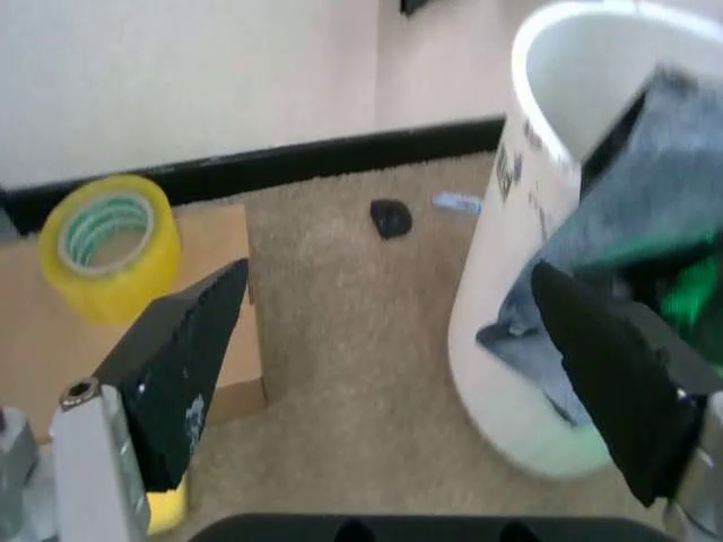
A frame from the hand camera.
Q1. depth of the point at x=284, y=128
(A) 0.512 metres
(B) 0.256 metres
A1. (A) 0.512 metres

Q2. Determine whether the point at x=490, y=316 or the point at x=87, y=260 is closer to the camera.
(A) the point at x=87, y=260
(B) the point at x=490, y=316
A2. (B) the point at x=490, y=316

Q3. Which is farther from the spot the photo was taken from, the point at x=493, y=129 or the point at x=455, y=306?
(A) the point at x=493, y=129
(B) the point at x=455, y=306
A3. (A) the point at x=493, y=129

